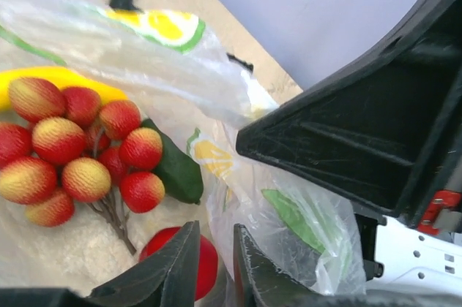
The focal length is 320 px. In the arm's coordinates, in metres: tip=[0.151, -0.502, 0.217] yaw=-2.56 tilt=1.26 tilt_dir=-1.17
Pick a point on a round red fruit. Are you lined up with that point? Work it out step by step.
Round red fruit: at (2, 144)
Going straight down, the gripper lands at: (126, 266)
Offset right in the picture ≈ -0.114 m
Offset up in the picture ≈ 0.079 m
Picture right, in the arm's axes = (cos(yaw), sin(yaw)) = (cos(-2.56), sin(-2.56)) = (-0.836, -0.549)
Picture up, in the arm's axes = (-sin(yaw), cos(yaw)) = (0.549, -0.836)
Move = offset right × picture right + offset up × picture up = -0.114 × (-0.836, -0.549) + 0.079 × (0.549, -0.836) = (0.139, -0.003) m
Target = tip + move = (0.151, -0.502) + (0.139, -0.003) = (0.290, -0.505) m
Length of the move = √(0.139² + (-0.003)²) = 0.139 m
Lined up (within 0.02 m)? 0.139 ≥ 0.02, so no
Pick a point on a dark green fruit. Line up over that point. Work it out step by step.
Dark green fruit: at (176, 171)
Going straight down, the gripper lands at: (126, 266)
Offset right in the picture ≈ 0.026 m
Offset up in the picture ≈ 0.086 m
Picture right, in the arm's axes = (cos(yaw), sin(yaw)) = (cos(-2.56), sin(-2.56)) = (-0.836, -0.549)
Picture up, in the arm's axes = (-sin(yaw), cos(yaw)) = (0.549, -0.836)
Move = offset right × picture right + offset up × picture up = 0.026 × (-0.836, -0.549) + 0.086 × (0.549, -0.836) = (0.025, -0.086) m
Target = tip + move = (0.151, -0.502) + (0.025, -0.086) = (0.176, -0.588) m
Length of the move = √(0.025² + (-0.086)²) = 0.090 m
Lined up to begin with (within 0.02 m)? 0.090 ≥ 0.02, so no
